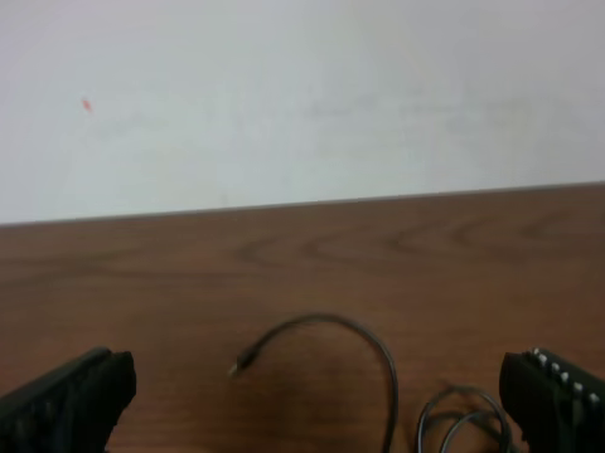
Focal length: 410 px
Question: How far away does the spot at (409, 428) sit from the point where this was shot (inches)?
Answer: 13.9 in.

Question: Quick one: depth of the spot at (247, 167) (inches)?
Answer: 22.5 in.

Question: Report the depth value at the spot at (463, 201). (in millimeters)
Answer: 615 mm.

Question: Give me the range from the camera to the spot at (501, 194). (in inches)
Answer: 24.8 in.

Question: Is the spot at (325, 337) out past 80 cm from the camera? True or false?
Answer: False.

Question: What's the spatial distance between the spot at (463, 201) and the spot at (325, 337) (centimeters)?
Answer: 32.8 cm.

